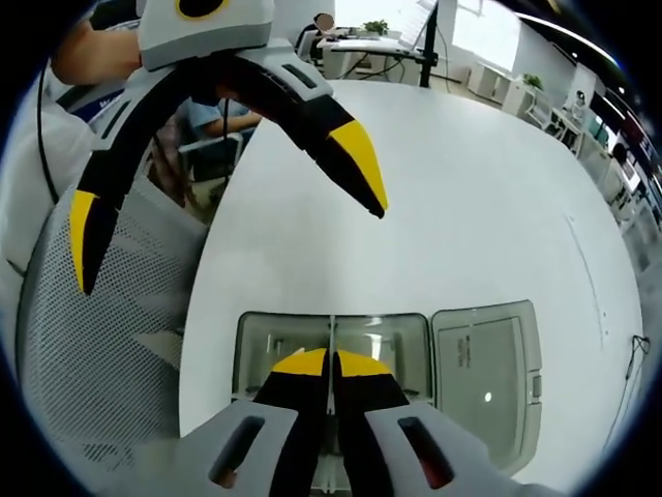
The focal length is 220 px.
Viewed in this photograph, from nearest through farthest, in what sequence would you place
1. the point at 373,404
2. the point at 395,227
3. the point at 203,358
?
the point at 373,404, the point at 203,358, the point at 395,227

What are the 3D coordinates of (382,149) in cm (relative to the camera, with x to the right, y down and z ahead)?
(7.0, -14.5, 27.5)

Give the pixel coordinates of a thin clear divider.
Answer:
(332,329)

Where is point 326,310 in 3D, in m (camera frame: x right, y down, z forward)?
(-0.004, 0.045, 0.168)

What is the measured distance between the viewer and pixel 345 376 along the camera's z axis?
8.1 centimetres

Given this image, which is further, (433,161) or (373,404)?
(433,161)

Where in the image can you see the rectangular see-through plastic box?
(253, 351)

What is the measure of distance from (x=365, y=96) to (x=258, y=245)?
0.41 metres

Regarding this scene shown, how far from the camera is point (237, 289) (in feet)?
0.59

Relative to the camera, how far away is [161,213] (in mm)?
166

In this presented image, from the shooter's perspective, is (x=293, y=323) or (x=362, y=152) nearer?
(x=362, y=152)

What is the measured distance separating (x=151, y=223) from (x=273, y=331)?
15.8cm

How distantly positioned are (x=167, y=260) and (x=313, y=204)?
0.17 m

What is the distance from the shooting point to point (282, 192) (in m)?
0.24

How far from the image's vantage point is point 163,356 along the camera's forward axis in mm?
152

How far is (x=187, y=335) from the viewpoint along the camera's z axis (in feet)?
0.51

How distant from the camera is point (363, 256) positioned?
19.2 centimetres

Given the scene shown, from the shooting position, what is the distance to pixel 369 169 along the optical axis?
97 millimetres

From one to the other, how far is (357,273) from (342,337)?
55mm
